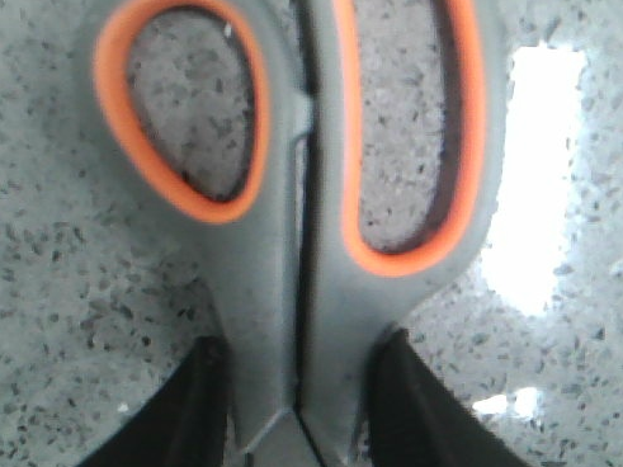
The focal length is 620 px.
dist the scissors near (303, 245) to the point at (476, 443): 49 millimeters.
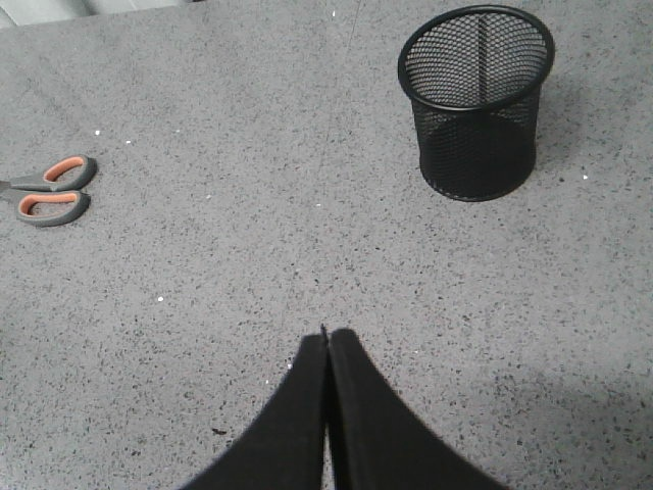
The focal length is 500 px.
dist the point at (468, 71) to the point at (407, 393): 223 millimeters.
